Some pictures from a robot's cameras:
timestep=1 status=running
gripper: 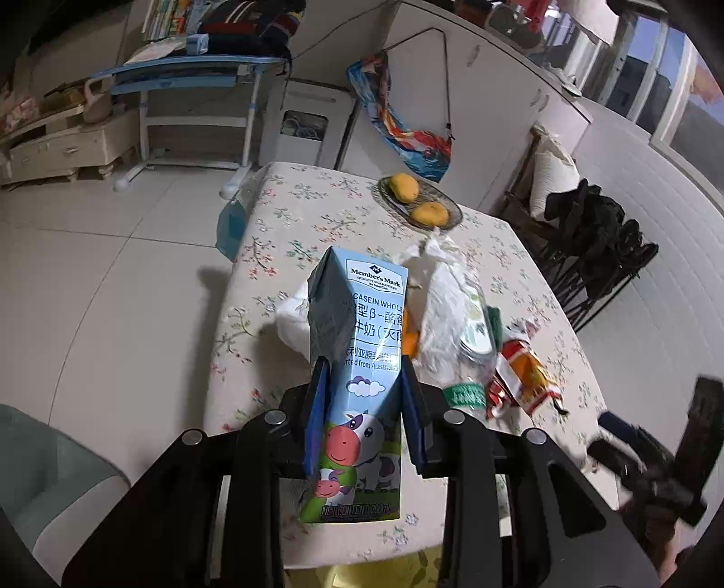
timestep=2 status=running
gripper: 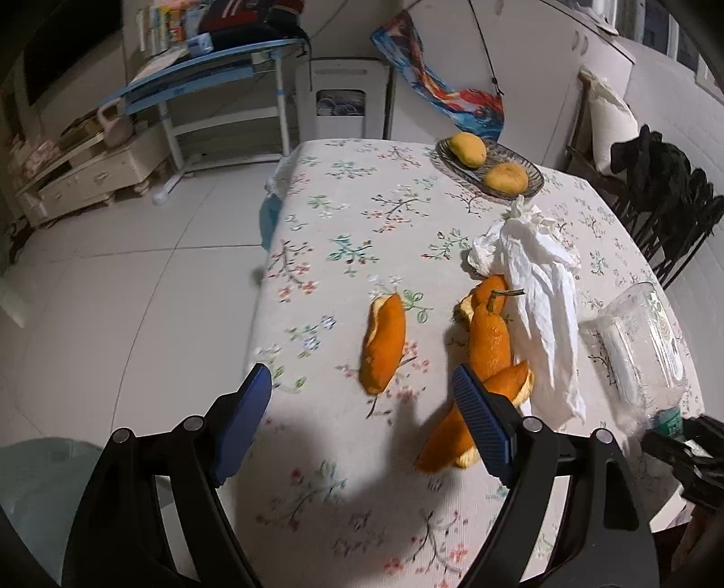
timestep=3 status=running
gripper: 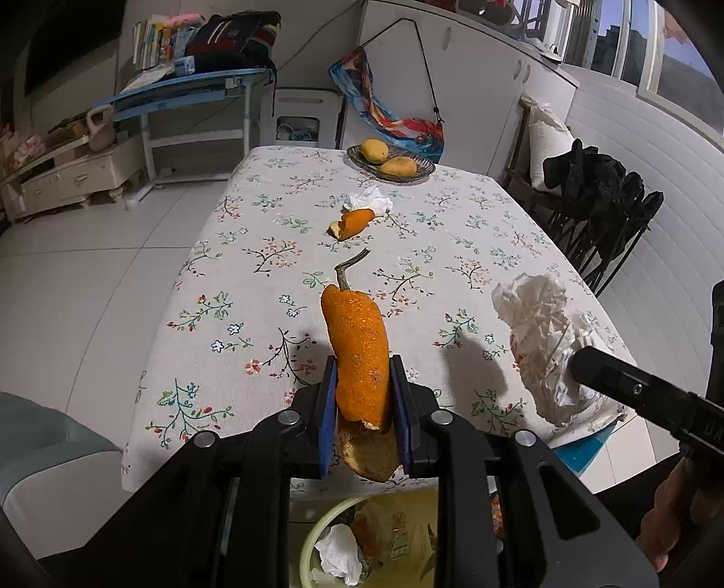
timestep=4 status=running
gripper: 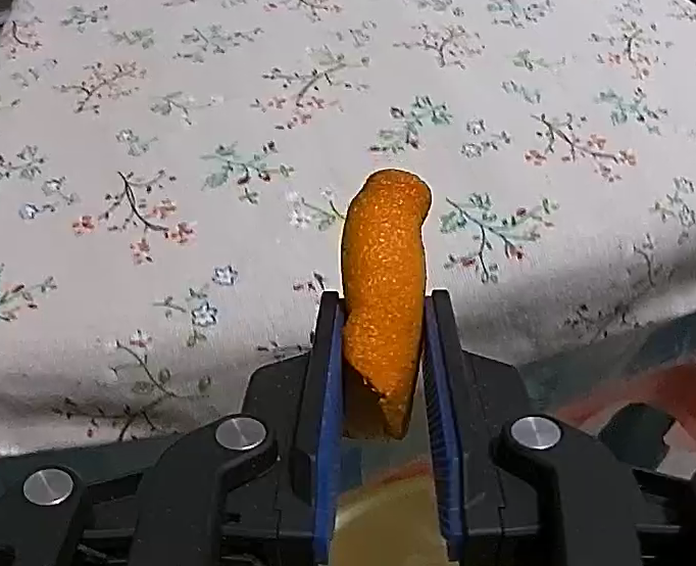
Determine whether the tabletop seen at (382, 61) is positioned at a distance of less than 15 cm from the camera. No.
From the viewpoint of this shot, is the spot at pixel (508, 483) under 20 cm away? Yes.
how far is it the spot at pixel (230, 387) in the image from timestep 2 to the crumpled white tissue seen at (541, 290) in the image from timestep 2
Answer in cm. 62.0 cm.
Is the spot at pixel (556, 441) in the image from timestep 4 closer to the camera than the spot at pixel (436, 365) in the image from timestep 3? Yes.
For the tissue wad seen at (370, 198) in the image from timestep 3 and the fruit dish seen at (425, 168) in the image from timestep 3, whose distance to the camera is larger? The fruit dish.
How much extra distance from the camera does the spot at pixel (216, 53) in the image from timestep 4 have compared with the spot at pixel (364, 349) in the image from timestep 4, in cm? 23.2 cm.
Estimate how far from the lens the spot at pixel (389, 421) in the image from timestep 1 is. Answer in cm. 9.7 cm.
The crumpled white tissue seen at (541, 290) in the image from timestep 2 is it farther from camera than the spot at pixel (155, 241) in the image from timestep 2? No.
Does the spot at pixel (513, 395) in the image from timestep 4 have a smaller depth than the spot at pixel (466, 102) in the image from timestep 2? Yes.
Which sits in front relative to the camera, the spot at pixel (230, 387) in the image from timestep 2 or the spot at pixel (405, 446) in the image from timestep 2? The spot at pixel (405, 446) in the image from timestep 2.
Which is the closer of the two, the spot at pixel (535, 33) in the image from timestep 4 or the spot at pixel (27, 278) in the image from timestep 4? The spot at pixel (27, 278) in the image from timestep 4.
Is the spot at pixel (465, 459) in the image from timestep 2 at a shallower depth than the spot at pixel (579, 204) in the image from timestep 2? Yes.
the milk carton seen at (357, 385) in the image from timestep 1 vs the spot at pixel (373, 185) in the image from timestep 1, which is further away The spot at pixel (373, 185) in the image from timestep 1.
